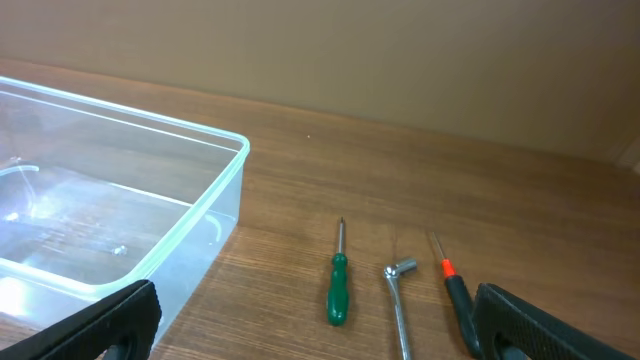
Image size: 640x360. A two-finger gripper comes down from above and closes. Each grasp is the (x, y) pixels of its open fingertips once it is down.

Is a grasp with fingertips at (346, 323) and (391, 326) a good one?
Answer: No

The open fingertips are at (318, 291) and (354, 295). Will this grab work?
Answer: Yes

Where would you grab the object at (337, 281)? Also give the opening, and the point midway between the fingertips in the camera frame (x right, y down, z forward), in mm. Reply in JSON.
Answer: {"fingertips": [[315, 286], [358, 292]], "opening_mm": 40, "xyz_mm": [18, 101, 295]}

